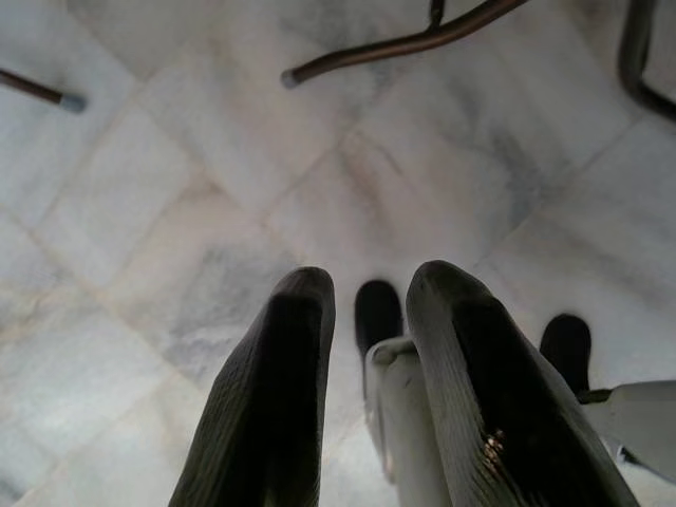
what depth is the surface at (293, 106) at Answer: The surface at (293, 106) sits about 66.4 centimeters away.
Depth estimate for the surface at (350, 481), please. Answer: That's 65.1 centimeters.
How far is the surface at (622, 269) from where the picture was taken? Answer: 64.9 centimeters from the camera.
